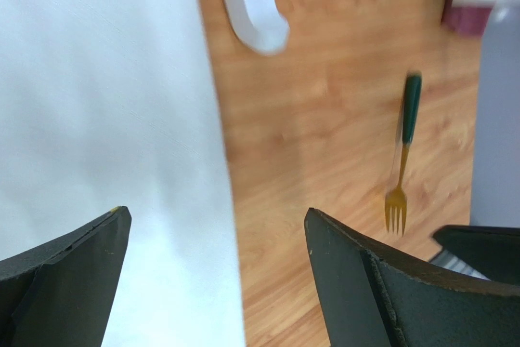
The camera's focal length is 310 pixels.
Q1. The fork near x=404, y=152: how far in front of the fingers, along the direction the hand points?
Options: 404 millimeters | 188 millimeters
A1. 188 millimeters

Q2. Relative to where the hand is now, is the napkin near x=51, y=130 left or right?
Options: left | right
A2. left

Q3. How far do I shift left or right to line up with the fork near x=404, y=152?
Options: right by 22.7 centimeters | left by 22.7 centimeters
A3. right by 22.7 centimeters

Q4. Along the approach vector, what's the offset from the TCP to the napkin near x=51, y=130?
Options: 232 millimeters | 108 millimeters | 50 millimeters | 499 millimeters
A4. 50 millimeters

